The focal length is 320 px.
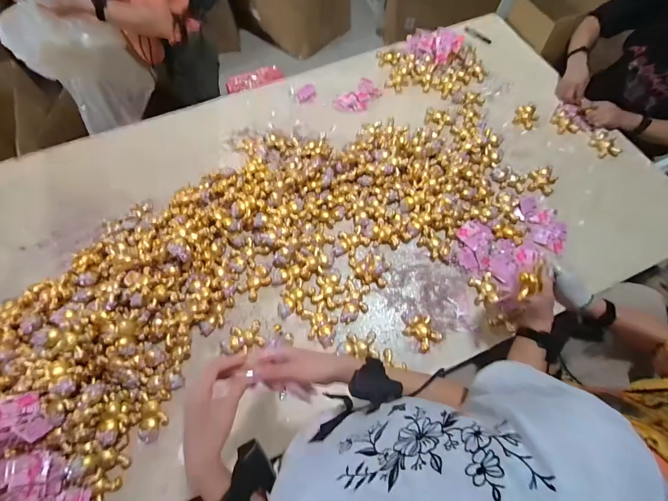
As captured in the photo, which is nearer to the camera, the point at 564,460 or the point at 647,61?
the point at 564,460

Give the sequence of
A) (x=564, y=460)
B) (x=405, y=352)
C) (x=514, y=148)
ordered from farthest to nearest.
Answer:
(x=514, y=148) > (x=405, y=352) > (x=564, y=460)

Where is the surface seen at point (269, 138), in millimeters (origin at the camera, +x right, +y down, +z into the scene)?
(-224, -387, 1106)

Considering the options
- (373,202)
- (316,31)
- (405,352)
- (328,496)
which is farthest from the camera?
(316,31)

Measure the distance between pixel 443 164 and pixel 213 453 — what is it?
0.974m

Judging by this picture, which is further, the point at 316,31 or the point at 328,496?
the point at 316,31

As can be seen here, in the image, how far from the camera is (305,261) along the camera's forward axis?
90.7cm

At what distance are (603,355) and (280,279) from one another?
0.812 m

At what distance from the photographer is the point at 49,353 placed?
0.728 meters

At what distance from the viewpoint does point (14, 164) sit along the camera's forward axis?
1.025 m

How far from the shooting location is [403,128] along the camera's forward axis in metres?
1.097

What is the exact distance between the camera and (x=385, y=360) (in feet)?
2.681

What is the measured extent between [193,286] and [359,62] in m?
1.060

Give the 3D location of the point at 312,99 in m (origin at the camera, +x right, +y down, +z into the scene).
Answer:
(-0.083, -0.570, 1.205)

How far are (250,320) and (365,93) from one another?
928 mm

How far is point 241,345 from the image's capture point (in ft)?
2.726

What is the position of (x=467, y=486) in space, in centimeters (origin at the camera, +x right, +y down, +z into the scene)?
(9.1, 16.1, 21.9)

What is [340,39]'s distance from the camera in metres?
2.346

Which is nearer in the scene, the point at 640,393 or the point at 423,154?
the point at 640,393

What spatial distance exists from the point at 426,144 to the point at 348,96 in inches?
14.48

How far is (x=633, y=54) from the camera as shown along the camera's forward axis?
1101mm

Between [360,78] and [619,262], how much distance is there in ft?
3.450

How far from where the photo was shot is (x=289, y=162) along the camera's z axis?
1.034m
